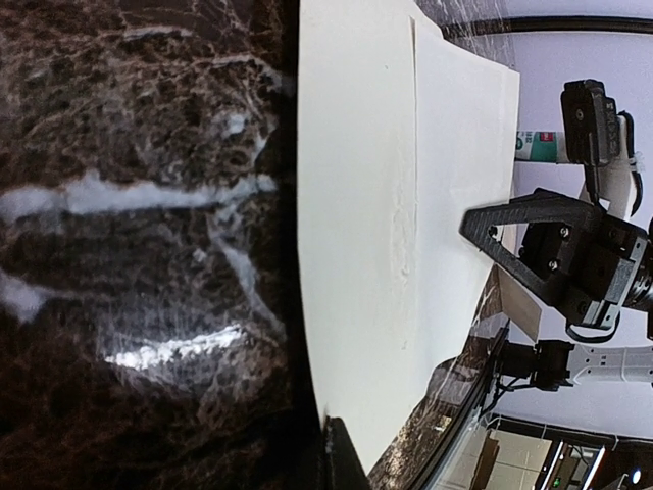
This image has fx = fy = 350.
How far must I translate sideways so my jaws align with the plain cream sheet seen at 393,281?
2.7 centimeters to the right
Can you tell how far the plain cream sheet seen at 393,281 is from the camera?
13.5 centimeters
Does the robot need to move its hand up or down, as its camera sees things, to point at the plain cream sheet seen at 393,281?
up
